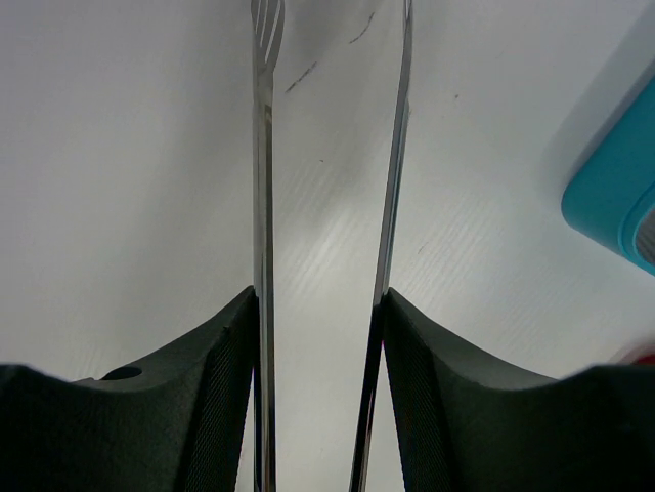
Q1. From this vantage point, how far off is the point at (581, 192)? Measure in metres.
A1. Close to 0.232 m.

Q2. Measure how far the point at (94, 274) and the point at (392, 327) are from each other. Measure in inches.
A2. Estimated: 8.9 in.

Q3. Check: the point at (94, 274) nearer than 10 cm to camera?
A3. No

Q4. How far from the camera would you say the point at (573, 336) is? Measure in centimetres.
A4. 28.8 cm.

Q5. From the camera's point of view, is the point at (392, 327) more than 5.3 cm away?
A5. Yes

